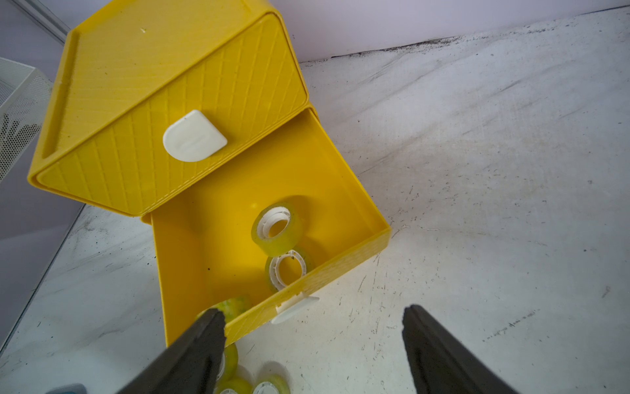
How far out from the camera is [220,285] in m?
0.232

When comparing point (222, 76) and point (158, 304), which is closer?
point (222, 76)

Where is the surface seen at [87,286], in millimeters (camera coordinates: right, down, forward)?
(-401, 157, 395)

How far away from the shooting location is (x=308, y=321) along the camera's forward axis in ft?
0.870

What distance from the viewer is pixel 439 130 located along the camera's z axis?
1.024 ft

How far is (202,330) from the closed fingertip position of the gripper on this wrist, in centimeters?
4.3

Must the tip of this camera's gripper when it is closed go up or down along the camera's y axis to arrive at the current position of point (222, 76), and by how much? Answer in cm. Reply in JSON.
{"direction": "up", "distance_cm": 12.2}

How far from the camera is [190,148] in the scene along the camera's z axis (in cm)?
16.3

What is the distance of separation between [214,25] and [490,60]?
0.391 meters

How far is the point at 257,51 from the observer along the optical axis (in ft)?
0.472

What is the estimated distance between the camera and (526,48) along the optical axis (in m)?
0.322

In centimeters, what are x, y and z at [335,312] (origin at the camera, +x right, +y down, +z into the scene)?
(2.9, 13.2, 26.1)

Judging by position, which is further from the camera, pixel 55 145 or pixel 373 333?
pixel 373 333

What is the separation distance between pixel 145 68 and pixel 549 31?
513 mm

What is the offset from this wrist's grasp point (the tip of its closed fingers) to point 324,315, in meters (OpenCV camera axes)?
(0.015, 0.086, 0.168)

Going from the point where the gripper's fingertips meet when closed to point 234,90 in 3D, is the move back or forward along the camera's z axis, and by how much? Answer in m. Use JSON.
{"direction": "forward", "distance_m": 0.061}

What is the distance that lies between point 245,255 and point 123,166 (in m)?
0.128

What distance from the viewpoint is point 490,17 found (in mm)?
337

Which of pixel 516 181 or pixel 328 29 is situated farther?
pixel 328 29

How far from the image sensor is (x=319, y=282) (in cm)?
16.9

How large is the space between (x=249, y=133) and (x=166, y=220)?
127 millimetres

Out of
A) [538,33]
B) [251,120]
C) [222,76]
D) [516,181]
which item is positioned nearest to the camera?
[222,76]

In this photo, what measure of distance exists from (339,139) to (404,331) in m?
0.295

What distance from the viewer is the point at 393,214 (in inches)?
11.24

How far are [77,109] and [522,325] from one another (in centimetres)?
41.8

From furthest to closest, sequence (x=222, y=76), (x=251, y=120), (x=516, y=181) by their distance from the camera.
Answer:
1. (x=516, y=181)
2. (x=251, y=120)
3. (x=222, y=76)

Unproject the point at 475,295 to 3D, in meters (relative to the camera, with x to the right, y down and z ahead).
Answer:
(0.171, 0.100, 0.229)
